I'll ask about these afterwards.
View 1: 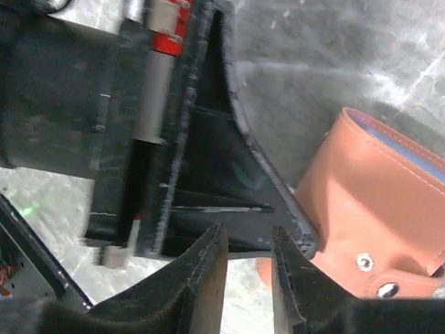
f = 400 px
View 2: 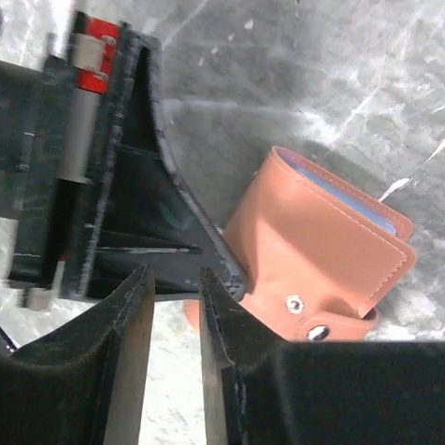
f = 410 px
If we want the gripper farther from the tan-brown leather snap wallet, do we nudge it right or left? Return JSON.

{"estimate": "left"}

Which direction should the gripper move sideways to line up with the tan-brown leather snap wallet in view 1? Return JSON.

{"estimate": "right"}

